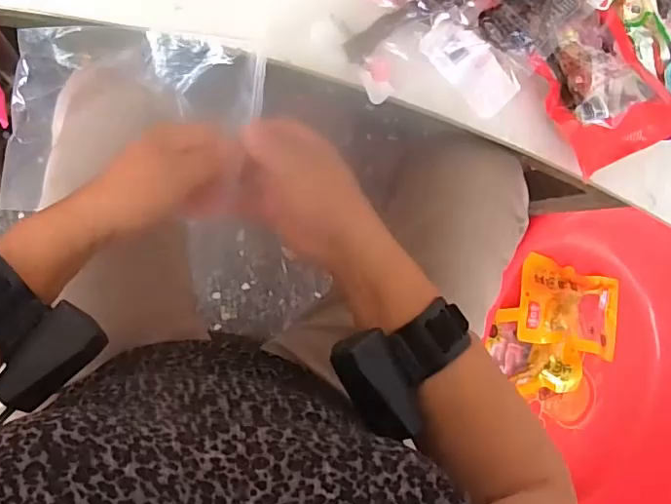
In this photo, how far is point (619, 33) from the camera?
47.6cm

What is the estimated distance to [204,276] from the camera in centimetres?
85.0

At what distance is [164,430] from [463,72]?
33.5cm

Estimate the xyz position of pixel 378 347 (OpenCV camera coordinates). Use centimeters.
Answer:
(2.6, 5.5, 35.1)

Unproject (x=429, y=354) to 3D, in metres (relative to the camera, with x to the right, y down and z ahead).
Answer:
(0.060, 0.062, 0.366)

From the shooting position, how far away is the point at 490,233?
47.8cm

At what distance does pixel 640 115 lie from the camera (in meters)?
0.45

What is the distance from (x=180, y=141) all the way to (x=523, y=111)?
26.4cm

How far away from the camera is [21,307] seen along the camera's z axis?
0.29 metres

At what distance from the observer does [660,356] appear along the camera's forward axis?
3.378 ft

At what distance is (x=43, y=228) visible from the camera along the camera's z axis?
31.3 centimetres

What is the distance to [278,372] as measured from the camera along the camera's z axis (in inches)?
15.95

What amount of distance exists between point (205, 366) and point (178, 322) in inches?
2.47

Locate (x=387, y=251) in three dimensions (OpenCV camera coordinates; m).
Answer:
(0.033, -0.001, 0.375)

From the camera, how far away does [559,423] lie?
100.9cm
